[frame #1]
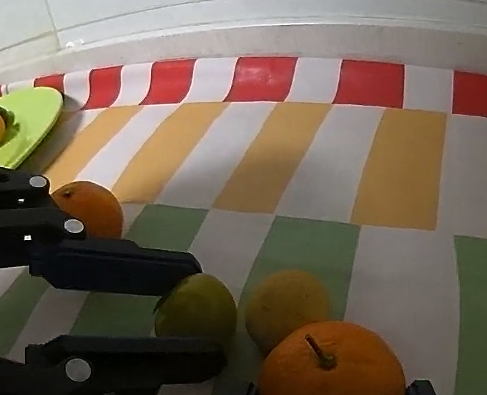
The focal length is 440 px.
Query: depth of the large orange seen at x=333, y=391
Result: Roughly 10 cm
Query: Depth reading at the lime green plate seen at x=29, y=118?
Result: Roughly 34 cm
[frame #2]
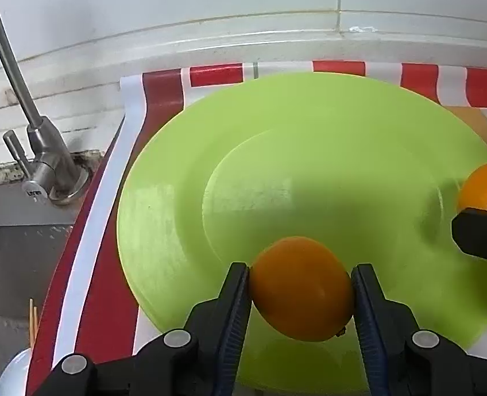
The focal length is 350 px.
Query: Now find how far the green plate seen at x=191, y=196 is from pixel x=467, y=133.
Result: Roughly 18 cm
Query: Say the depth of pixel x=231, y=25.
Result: Roughly 25 cm
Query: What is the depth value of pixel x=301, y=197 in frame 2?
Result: Roughly 19 cm
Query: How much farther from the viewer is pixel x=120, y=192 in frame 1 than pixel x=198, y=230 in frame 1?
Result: Roughly 4 cm
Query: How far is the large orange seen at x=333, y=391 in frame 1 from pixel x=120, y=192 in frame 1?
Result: Roughly 18 cm
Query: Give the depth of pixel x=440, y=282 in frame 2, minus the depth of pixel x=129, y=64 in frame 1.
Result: -21 cm
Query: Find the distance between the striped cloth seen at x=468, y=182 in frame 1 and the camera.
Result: Roughly 19 cm
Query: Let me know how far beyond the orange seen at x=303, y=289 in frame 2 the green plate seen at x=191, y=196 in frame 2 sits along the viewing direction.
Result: Roughly 10 cm
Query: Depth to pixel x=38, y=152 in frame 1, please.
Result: Roughly 31 cm
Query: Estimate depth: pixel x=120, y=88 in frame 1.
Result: Roughly 35 cm
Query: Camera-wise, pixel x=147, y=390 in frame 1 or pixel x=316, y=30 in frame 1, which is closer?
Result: Pixel x=147, y=390 in frame 1
